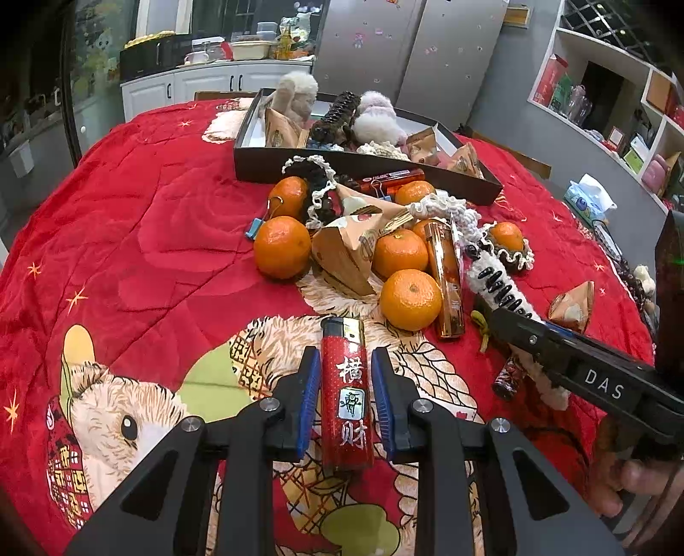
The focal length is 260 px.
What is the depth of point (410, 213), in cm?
17.7
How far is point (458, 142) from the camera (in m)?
0.348
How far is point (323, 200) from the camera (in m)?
0.169
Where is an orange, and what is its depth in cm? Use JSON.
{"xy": [411, 296], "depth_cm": 14.6}
